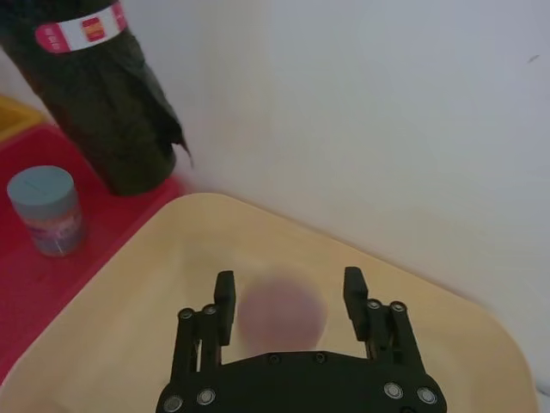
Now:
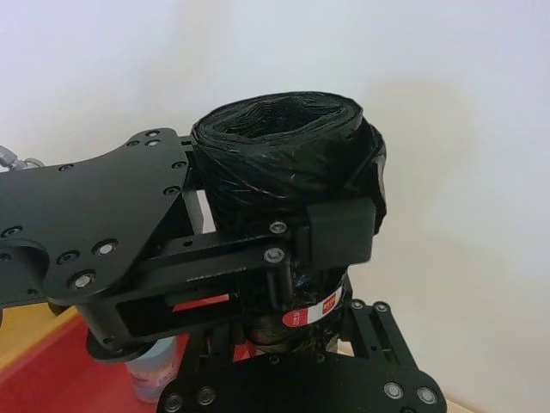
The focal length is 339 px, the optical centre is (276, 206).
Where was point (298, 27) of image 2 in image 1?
out of view
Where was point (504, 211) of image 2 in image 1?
[408, 29]
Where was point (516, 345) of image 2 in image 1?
[406, 179]
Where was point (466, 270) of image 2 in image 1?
[369, 103]
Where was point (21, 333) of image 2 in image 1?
out of view
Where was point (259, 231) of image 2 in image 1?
on the gripper
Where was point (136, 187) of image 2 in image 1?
out of view
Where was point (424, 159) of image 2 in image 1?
out of view
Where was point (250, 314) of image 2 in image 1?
on the gripper
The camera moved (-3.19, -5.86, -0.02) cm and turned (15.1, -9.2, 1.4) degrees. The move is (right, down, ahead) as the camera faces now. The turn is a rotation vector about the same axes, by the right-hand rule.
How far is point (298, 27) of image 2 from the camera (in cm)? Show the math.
Match in image 1: out of view, so can't triangulate
Depth by eye: about 22.0 cm
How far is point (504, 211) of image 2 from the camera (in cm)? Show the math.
Match in image 1: (408, 29)
Lens distortion: small
With the camera's turn undone = (408, 29) rotated by (-15.1, 9.2, -1.4) degrees = (455, 119)
Parallax in y = 119 - 211 = -92 px
Pixels from centre = 119 - 206 = -87 px
Depth = (focal length * move down - pixels from centre * move ahead) / parallax = (339 * (-5.86) - (-87) * (-0.02)) / (-92) = (-1986.54 - 1.74) / (-92) = -1988.28 / (-92) = 21.6 cm
